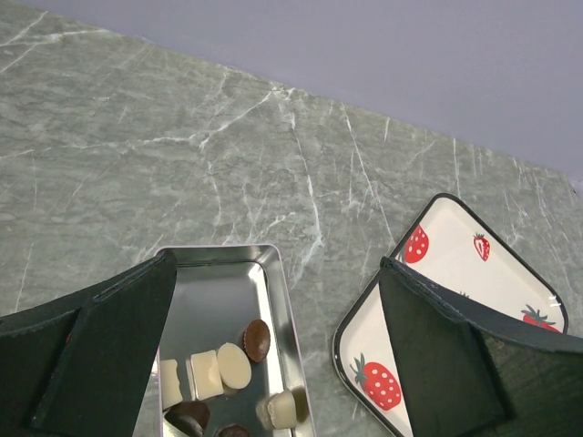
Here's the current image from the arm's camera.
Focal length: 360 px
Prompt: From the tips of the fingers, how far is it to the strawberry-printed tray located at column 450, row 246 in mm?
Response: Straight-line range from the fingertips to the strawberry-printed tray located at column 450, row 246: 435 millimeters.

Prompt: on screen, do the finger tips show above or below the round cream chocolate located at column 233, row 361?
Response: In the image, the finger tips are above the round cream chocolate located at column 233, row 361.

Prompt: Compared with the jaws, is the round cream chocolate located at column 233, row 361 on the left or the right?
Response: To grasp the round cream chocolate located at column 233, row 361, the jaws have to slide left.

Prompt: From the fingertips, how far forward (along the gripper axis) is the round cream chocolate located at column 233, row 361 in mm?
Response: The along-axis distance from the fingertips to the round cream chocolate located at column 233, row 361 works out to 20 millimeters.

